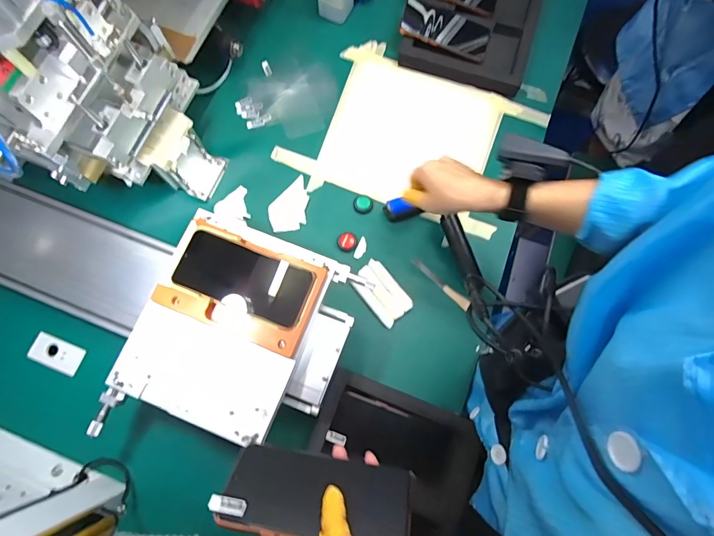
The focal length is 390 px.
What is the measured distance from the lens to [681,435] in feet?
0.60

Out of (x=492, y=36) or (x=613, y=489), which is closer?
(x=613, y=489)

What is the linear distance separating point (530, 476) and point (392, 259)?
37.2cm

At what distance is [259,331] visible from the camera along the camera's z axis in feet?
1.50

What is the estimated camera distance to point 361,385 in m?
0.55

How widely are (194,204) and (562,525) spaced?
0.60m

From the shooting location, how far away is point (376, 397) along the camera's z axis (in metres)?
0.55

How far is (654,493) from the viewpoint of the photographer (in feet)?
0.63

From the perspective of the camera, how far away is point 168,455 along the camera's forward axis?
558 millimetres

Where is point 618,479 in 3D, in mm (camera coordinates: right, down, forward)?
(140, 113, 211)

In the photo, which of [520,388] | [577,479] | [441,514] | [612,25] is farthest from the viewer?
[612,25]

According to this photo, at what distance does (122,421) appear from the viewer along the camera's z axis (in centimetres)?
54.7

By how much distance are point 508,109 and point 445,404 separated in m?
0.51

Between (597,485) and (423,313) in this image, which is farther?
(423,313)

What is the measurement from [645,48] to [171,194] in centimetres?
85.4

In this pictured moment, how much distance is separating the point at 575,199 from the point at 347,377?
35.8 cm

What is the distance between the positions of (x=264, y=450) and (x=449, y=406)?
0.28 metres

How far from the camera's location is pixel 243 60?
2.240 ft

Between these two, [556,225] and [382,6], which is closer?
[556,225]

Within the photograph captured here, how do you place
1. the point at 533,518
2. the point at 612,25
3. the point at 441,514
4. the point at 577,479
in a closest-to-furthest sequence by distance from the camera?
the point at 577,479 → the point at 533,518 → the point at 441,514 → the point at 612,25

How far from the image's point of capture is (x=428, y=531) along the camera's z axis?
481mm

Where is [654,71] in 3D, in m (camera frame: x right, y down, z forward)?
(0.524, -0.346, 0.696)

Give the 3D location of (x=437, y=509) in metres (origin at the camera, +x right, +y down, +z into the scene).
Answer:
(0.101, 0.305, 0.497)
